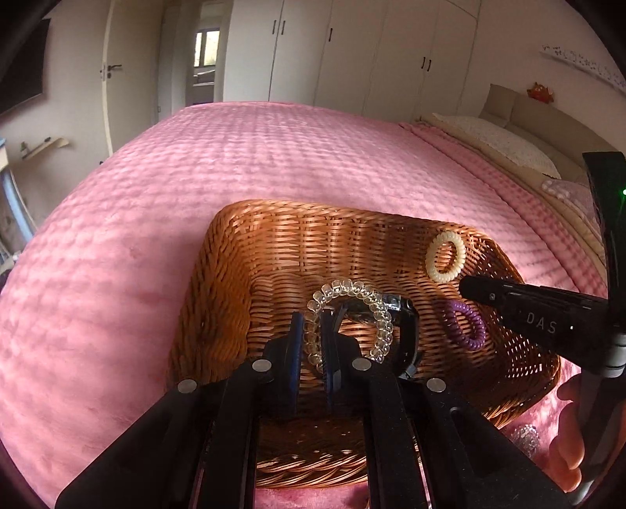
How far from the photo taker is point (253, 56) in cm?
123.6

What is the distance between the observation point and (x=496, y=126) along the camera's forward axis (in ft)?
2.897

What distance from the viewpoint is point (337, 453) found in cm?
7.4

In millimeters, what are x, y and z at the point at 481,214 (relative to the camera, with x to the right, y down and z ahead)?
(367, -97, 424)

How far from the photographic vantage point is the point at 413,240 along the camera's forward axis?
8.57 inches

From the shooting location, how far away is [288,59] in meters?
1.305

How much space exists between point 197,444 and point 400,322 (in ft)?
0.437

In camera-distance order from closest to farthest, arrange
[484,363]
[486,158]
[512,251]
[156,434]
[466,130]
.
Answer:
1. [156,434]
2. [484,363]
3. [512,251]
4. [486,158]
5. [466,130]

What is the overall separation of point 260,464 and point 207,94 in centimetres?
471.0

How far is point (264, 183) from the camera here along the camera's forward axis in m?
0.333

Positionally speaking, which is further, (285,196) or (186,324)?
(285,196)

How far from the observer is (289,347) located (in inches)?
3.36

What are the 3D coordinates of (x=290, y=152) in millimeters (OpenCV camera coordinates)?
(-43, -212, 445)

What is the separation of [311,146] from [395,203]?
255mm

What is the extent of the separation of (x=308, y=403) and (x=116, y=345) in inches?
5.94

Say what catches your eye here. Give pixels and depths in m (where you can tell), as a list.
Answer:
- pink bedspread (274, 157): 0.414 m
- wicker basket (243, 251): 0.189 m
- purple spiral hair tie (468, 327)
- clear spiral hair tie (376, 309)
- cream spiral hair tie (445, 257)
- black watch (407, 333): 0.144 m

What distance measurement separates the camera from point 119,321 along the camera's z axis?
0.145m

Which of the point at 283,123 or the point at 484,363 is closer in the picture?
the point at 484,363
